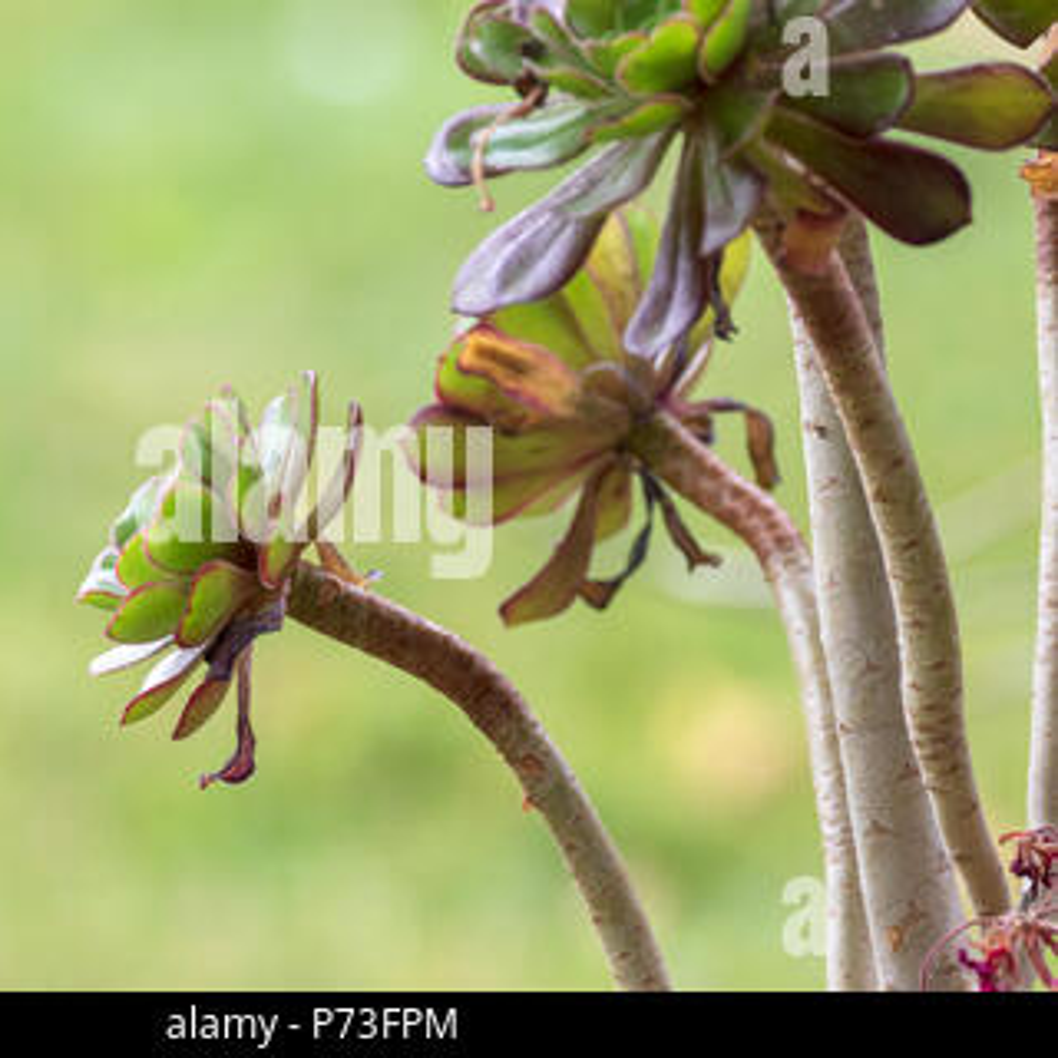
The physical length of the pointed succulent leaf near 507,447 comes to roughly 2 in.
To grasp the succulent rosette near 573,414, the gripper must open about 4 in.
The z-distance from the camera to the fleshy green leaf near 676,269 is 24 in.
